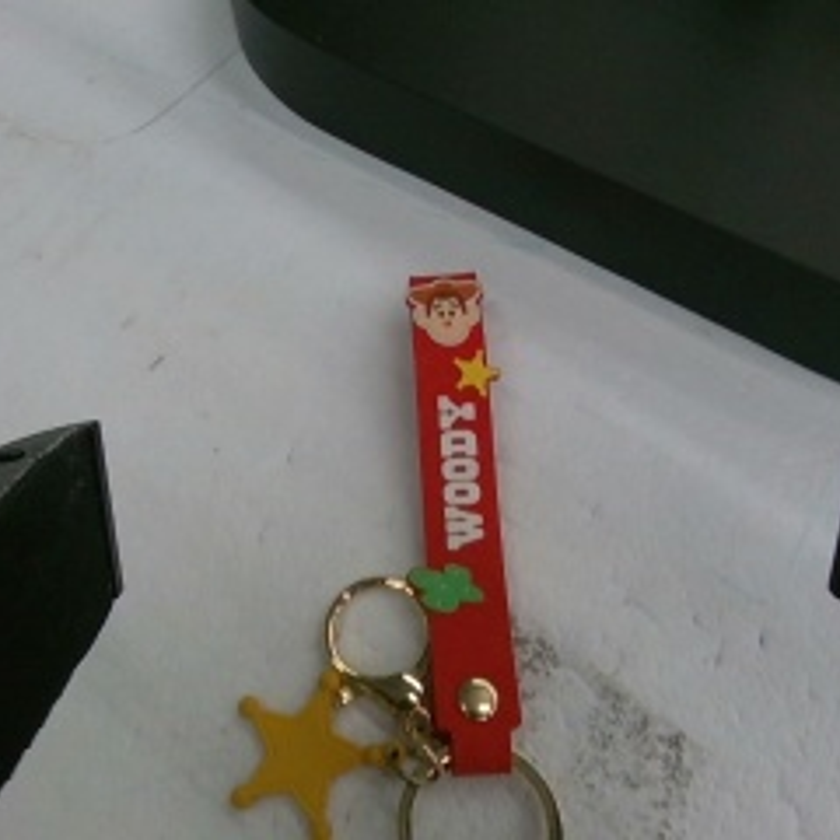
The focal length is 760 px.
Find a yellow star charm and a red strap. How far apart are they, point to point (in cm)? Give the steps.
Yellow star charm: at (306, 750), depth ≈ 14.6 cm
Red strap: at (470, 656), depth ≈ 14.8 cm
Offset in the image plane ≈ 3.6 cm
Depth offset = 14.8 - 14.6 = 0.2 cm
Distance = sqrt(offset in the image plane^2 + depth offset^2) = sqrt(3.6^2 + 0.2^2) = 3.6 cm
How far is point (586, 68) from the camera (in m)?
0.227
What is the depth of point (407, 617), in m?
0.158
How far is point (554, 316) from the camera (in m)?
0.191
